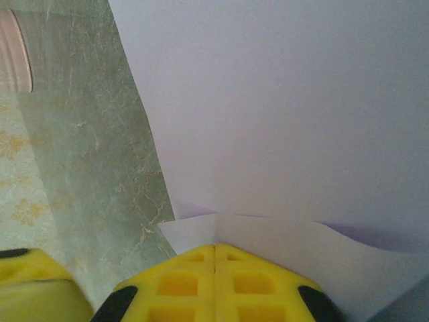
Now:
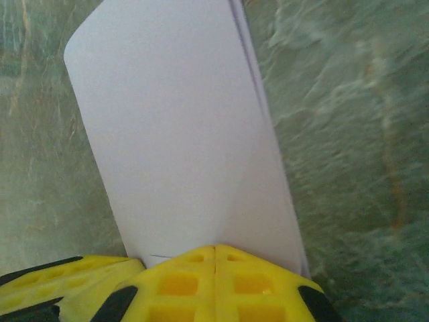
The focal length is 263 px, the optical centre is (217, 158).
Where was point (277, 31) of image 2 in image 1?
out of view
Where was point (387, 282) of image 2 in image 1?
out of view
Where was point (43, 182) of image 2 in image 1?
[83, 97]
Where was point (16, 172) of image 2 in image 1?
[57, 91]
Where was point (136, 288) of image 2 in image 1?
on the gripper
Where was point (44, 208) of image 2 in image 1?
[85, 130]
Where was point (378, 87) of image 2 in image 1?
out of view
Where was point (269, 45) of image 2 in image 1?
out of view
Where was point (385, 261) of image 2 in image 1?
out of view
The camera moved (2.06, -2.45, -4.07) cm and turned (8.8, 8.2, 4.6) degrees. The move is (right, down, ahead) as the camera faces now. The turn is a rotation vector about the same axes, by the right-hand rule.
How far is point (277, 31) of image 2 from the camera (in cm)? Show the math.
In image 1: out of view, so can't triangulate
Depth ~ 6.5 cm
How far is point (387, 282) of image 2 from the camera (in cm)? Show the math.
In image 1: out of view, so can't triangulate
Depth ~ 6.1 cm
